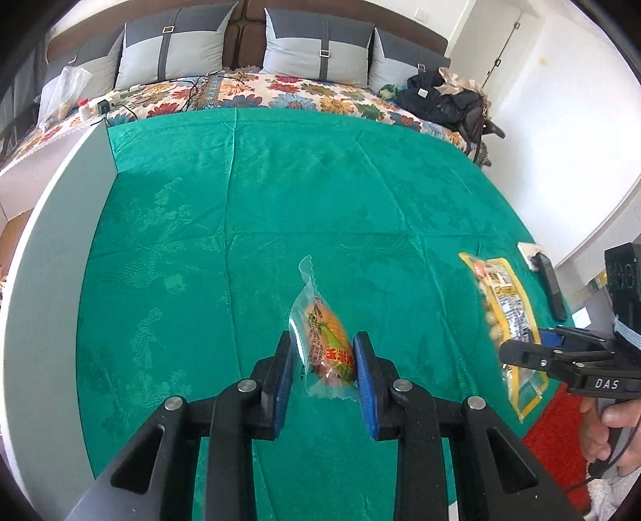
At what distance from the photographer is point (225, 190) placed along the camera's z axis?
279mm

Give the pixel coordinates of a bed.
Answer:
(281, 90)

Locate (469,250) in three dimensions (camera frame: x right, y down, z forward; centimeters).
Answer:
(23.0, -3.9, 33.9)

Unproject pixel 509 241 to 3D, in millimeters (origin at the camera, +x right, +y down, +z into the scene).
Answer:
(388, -72, 406)

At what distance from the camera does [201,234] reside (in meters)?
0.238

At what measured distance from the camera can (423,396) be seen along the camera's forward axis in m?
0.070

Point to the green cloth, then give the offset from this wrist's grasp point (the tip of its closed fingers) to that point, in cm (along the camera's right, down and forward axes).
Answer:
(261, 200), offset (-7.5, -12.5, 15.2)

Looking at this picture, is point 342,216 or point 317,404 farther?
point 342,216

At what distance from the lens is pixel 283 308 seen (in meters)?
0.219

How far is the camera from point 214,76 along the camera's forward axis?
72.1cm

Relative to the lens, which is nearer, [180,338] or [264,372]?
[264,372]

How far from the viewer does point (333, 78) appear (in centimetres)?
92.8

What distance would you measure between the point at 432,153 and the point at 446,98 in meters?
0.854

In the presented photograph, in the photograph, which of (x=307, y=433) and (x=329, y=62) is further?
(x=329, y=62)

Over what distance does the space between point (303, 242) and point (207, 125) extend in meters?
0.324

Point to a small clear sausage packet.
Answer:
[323,345]

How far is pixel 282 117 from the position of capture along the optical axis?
0.427 metres

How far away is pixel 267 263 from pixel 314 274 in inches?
1.88

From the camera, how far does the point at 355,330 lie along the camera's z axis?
8.85 inches

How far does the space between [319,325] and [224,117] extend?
0.471m
